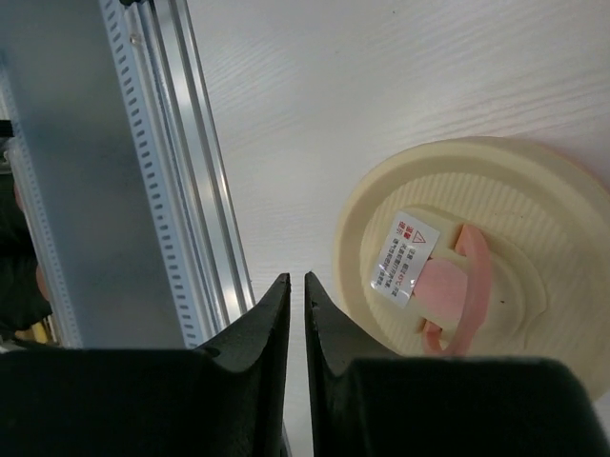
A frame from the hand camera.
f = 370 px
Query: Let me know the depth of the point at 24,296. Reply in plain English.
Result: 31.5 inches, roughly.
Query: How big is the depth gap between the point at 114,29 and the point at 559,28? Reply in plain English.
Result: Just about 8.5 inches.
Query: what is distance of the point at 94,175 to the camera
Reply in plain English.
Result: The depth is 18.7 inches.
